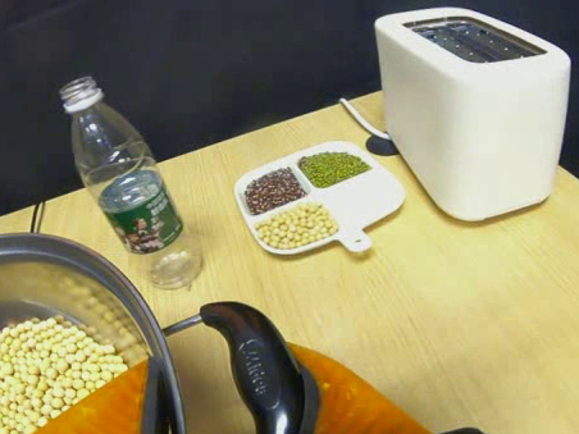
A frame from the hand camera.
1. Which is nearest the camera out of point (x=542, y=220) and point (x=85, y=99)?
point (x=85, y=99)
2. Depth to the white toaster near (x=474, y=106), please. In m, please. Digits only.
0.274
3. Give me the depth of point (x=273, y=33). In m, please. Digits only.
0.605
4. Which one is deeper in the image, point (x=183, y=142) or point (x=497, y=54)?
point (x=183, y=142)
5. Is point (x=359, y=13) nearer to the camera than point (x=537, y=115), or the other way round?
point (x=537, y=115)
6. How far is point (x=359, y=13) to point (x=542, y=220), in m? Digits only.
0.506
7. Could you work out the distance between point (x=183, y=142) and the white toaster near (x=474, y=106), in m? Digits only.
0.524
